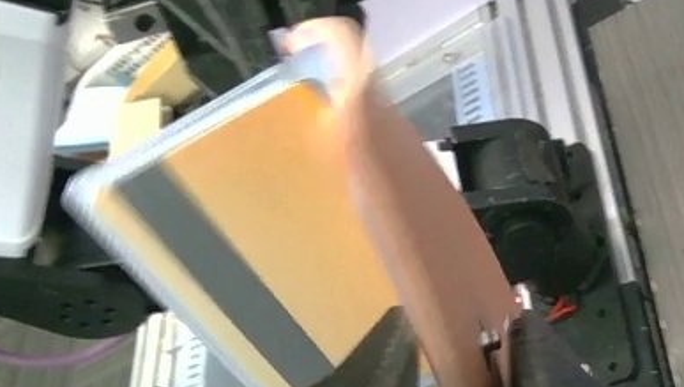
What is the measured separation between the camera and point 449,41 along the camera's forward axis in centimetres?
76.2

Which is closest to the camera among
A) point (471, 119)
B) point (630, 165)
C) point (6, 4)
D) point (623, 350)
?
point (6, 4)

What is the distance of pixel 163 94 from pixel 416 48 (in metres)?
0.33

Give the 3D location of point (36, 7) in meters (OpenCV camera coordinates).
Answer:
(-0.114, -0.071, 0.320)

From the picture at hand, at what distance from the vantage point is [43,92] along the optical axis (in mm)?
359

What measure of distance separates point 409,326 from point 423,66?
669mm

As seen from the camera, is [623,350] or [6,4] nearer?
[6,4]

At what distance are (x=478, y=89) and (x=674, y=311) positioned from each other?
0.30 meters

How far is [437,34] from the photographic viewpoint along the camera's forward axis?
2.555 feet

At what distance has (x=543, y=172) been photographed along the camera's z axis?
0.45 meters

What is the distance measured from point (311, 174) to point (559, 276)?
365 mm

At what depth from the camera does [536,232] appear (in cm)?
44.3

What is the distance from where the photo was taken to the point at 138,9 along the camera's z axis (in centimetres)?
23.0

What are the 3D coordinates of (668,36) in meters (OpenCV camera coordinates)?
(0.259, -0.126, 0.579)

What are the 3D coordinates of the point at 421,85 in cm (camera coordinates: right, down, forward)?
(8.1, -10.7, 76.7)

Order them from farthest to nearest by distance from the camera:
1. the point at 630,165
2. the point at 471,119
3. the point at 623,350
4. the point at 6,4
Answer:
1. the point at 471,119
2. the point at 630,165
3. the point at 623,350
4. the point at 6,4

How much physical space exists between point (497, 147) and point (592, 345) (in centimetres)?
15.4

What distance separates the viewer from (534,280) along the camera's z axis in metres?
0.49

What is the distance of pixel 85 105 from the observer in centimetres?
109.3

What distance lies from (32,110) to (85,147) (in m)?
0.67

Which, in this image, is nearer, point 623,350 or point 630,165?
point 623,350

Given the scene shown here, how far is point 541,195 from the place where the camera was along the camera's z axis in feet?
1.43
